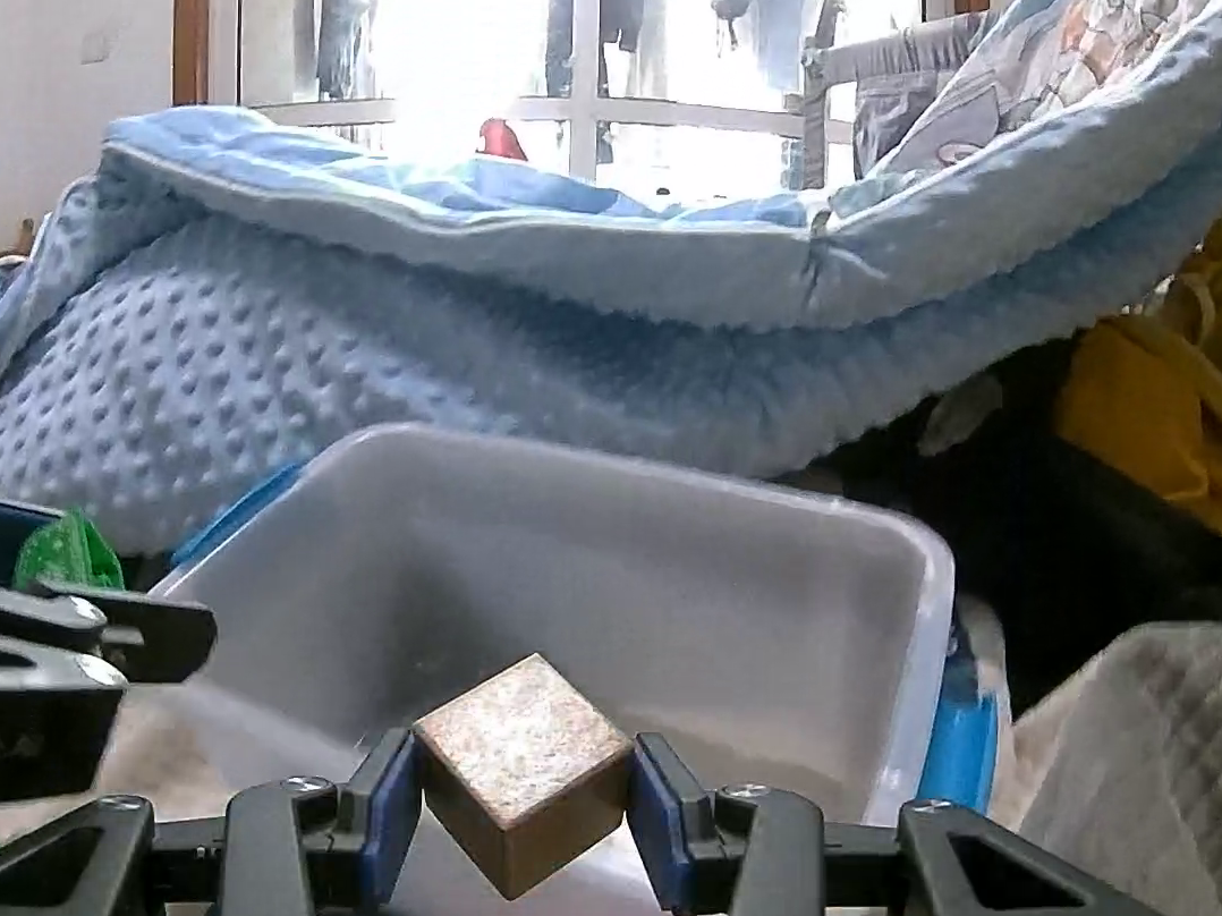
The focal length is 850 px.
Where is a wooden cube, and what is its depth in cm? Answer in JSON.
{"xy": [524, 788], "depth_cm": 12.6}
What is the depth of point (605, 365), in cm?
42.9
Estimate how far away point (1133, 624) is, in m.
0.327
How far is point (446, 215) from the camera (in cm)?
40.8
